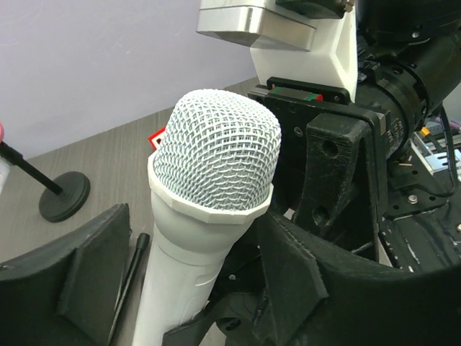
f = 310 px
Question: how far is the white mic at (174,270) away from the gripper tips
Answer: 30 millimetres

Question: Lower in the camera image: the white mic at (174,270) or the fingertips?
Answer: the white mic at (174,270)

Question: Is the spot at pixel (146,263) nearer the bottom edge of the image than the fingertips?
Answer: yes

